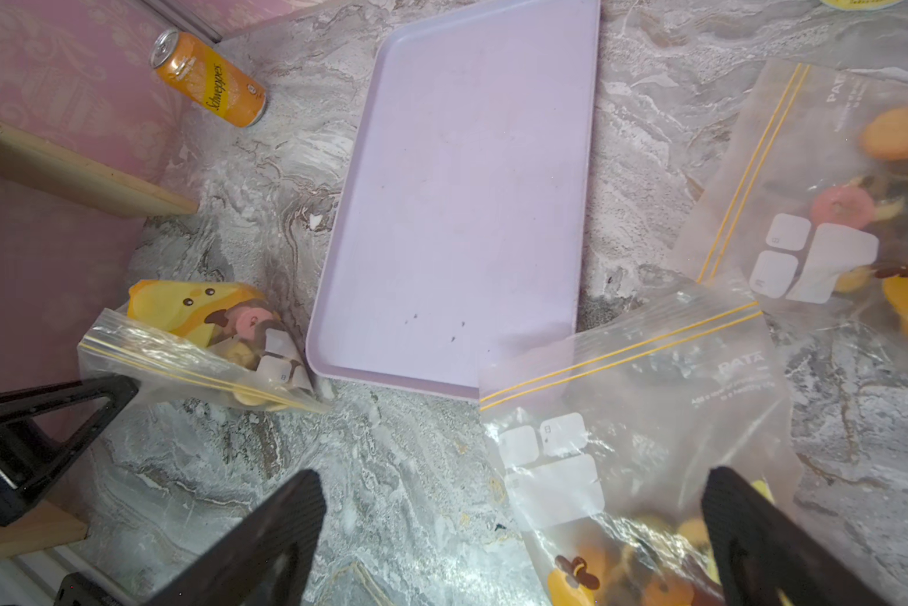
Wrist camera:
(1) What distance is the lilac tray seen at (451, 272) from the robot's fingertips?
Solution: Close to 27.0 cm.
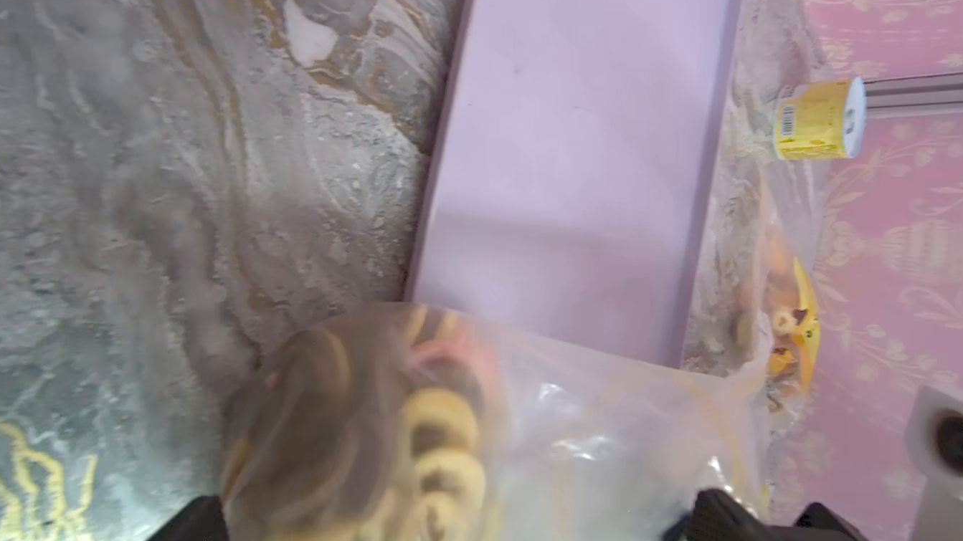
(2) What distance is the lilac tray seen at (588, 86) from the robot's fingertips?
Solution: Close to 24.5 cm.
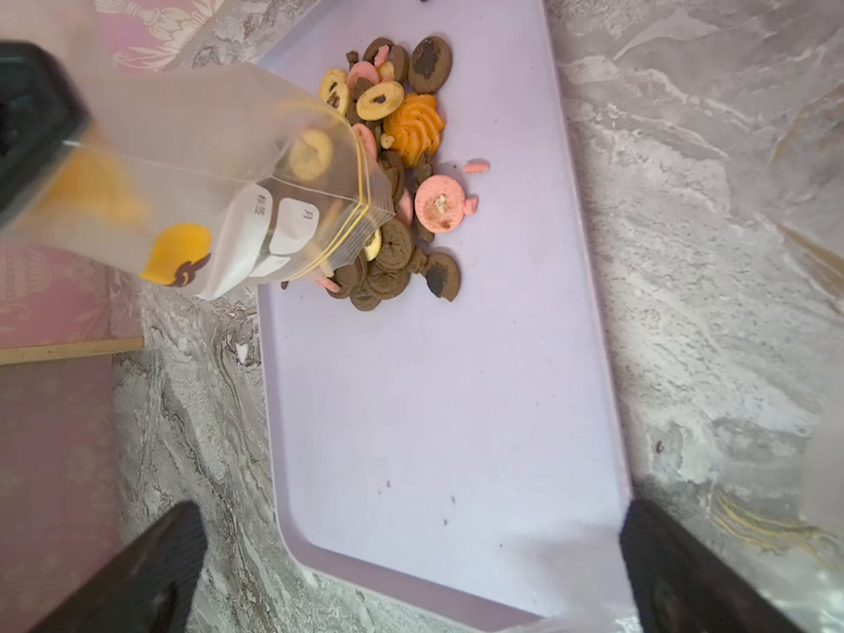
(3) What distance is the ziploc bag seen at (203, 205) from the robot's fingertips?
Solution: Close to 9.7 cm.
